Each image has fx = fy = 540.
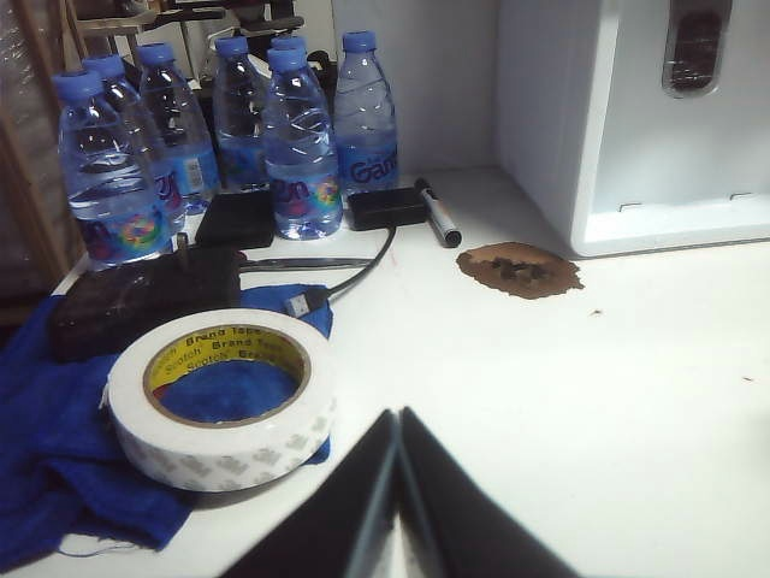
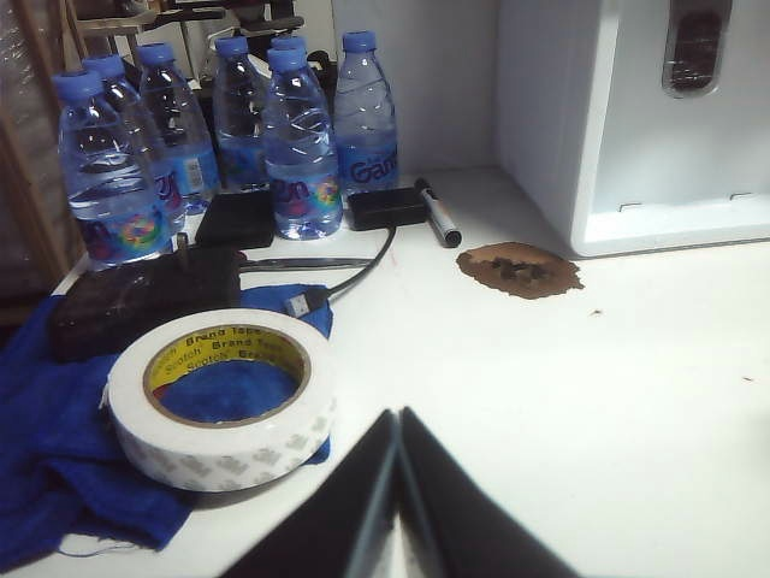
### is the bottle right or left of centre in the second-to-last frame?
left

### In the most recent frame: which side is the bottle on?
left

